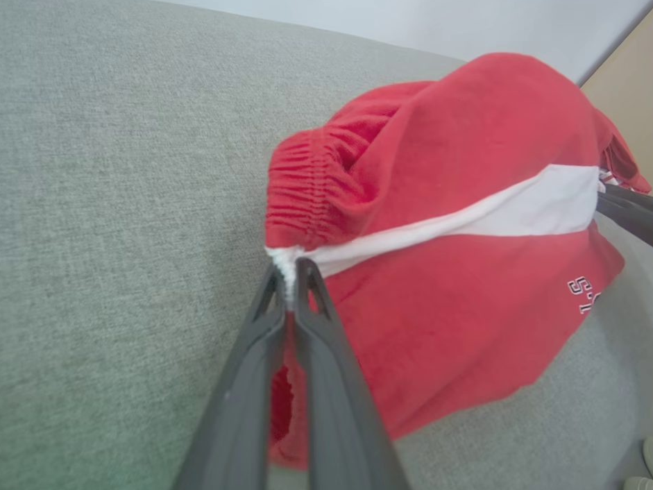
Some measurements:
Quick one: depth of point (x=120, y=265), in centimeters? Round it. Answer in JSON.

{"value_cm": 12}

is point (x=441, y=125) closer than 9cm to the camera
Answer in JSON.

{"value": false}

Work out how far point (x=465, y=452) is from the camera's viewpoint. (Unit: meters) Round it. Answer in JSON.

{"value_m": 0.15}

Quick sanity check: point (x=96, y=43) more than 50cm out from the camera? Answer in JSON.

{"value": false}

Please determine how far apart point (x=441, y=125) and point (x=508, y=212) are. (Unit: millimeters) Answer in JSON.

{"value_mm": 67}

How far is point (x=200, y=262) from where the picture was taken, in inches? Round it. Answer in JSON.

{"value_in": 5}

